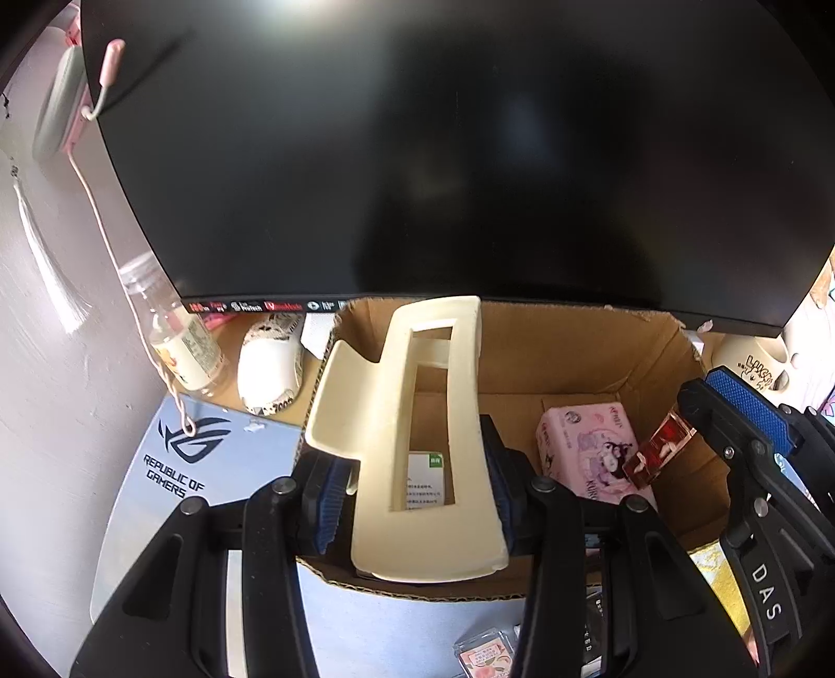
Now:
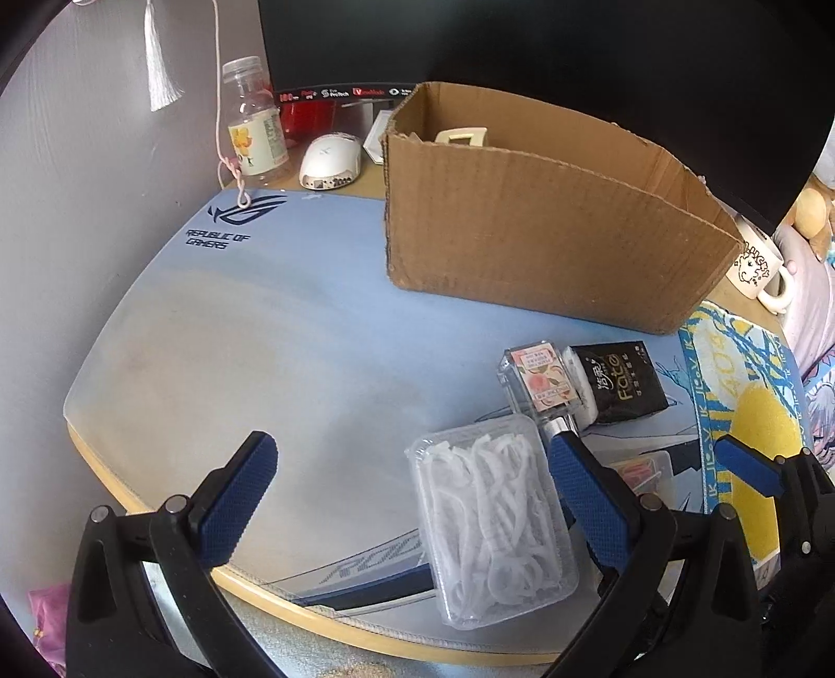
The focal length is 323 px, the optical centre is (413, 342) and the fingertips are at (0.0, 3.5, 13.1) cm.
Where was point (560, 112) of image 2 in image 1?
[541, 312]
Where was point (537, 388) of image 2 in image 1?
[483, 677]
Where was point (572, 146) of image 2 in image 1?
[556, 346]
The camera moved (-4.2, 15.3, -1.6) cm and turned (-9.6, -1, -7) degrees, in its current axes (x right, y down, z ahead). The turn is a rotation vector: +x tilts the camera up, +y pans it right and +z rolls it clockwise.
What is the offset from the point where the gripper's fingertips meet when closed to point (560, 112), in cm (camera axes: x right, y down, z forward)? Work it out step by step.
Match in image 1: (541, 312)
Lens distortion: too large to triangulate
Depth ~ 19.8 cm
Right of the camera ~ 12.3 cm
Down from the camera ~ -19.3 cm
From the fingertips = (right, down, depth) - fingertips = (12.3, -19.3, 19.8) - (0.0, 3.5, 13.1) = (12.3, -22.8, 6.7) cm
Between the fingers? no
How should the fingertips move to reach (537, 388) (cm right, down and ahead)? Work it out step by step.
Match in image 1: (483, 677)
Lens distortion: too large to triangulate
Depth ~ 15.0 cm
Right of the camera ~ 6.2 cm
Down from the camera ~ 2.3 cm
From the fingertips = (right, down, depth) - fingertips = (6.2, 2.3, 15.0) - (0.0, 3.5, 13.1) = (6.2, -1.2, 1.9) cm
Between the fingers? no
